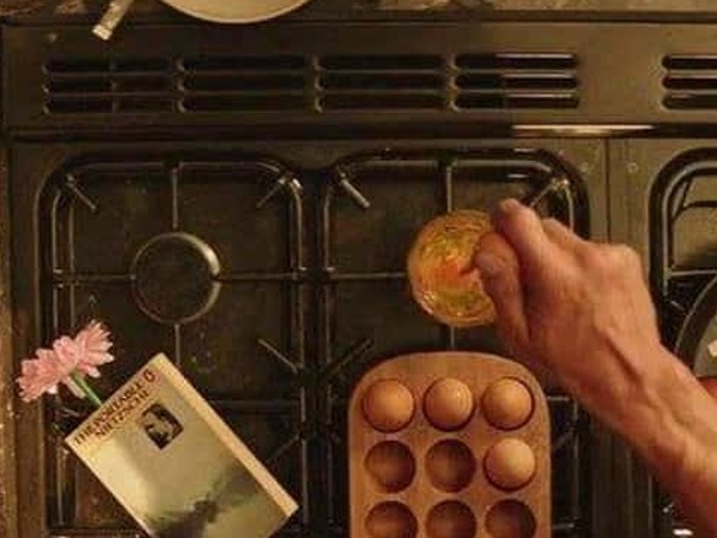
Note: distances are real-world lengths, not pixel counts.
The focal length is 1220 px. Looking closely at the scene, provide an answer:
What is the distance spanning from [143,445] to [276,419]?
13 centimetres

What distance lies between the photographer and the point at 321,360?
1164 millimetres

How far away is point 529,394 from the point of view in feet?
3.71

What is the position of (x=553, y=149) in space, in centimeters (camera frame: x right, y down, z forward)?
(19, -11, 117)

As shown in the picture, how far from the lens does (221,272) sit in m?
1.17

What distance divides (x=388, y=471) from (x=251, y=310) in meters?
0.20

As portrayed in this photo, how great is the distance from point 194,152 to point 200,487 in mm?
319

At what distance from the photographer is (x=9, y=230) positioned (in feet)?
3.78

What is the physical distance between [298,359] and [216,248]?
0.44 ft

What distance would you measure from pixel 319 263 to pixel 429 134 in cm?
16

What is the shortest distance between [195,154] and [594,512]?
512mm

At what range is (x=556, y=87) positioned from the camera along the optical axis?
3.83 ft

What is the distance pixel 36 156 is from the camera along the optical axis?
1.15 meters

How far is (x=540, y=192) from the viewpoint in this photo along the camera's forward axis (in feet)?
3.83

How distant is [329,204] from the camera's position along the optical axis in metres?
1.16

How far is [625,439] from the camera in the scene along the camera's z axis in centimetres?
103

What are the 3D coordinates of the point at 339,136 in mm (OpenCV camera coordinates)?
(-18, -126, 1159)

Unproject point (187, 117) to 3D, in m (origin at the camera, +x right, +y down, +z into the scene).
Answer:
(-0.16, -0.14, 1.15)
